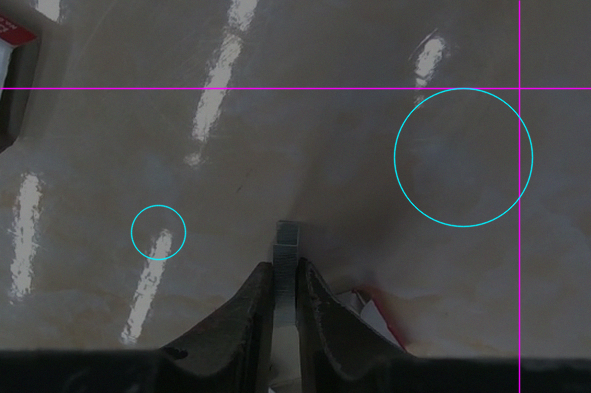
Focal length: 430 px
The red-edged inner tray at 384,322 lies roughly 1.7 in from the fingertips.
